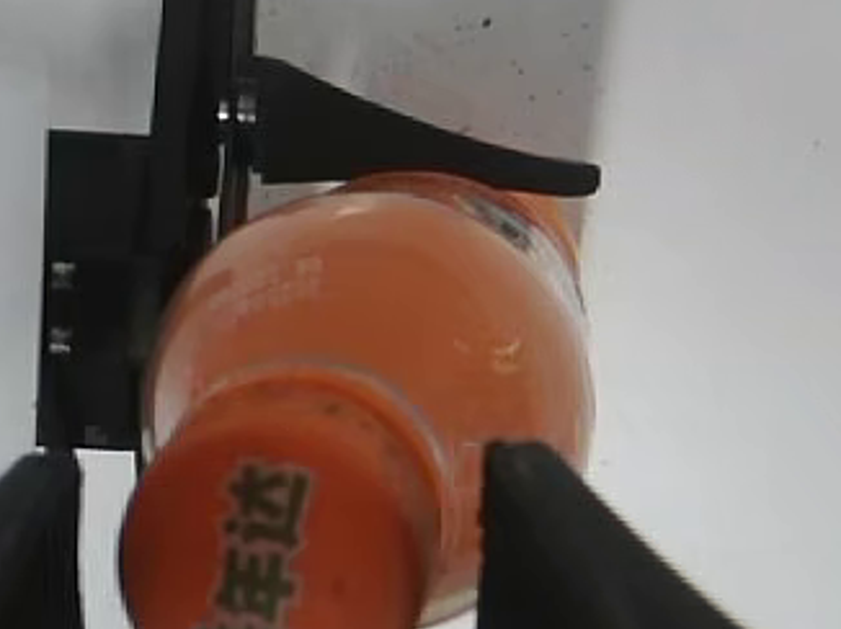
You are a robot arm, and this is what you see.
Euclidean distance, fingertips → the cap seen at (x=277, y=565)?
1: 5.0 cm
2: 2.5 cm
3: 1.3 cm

3

